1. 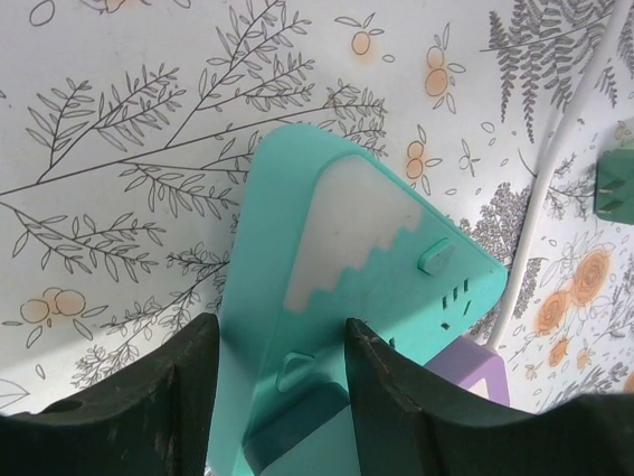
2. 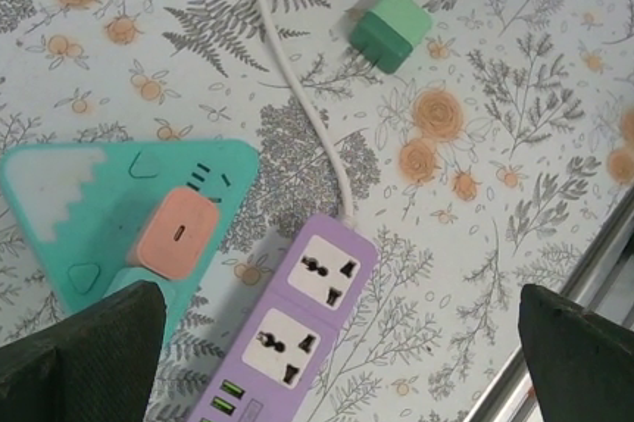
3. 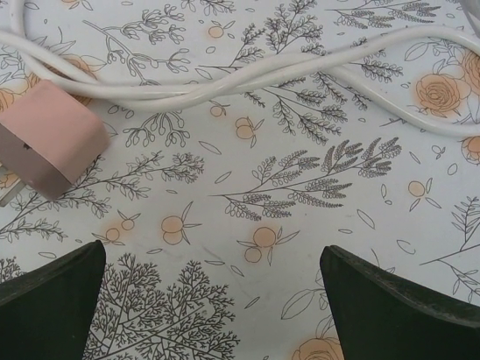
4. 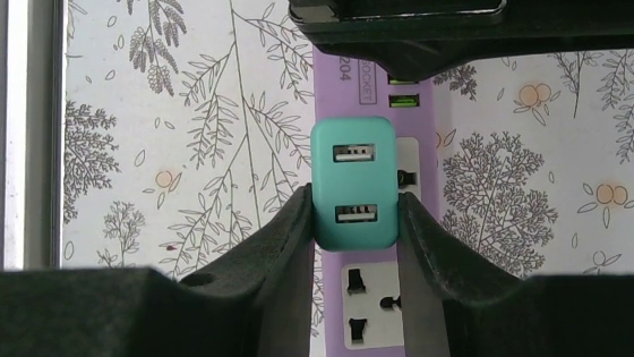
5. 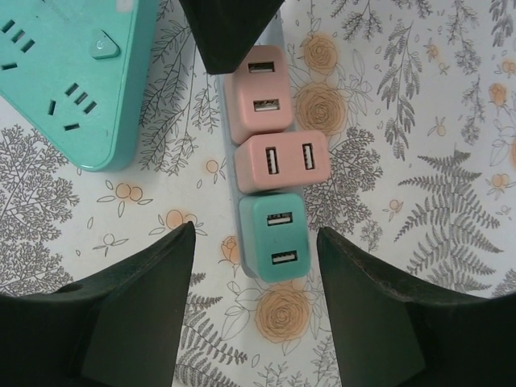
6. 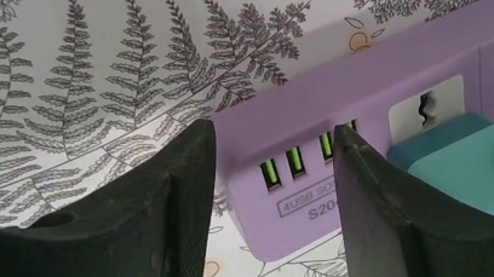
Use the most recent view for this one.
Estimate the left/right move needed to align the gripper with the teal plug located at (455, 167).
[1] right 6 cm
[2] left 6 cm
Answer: 1
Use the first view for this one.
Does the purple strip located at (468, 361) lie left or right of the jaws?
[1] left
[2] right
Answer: 2
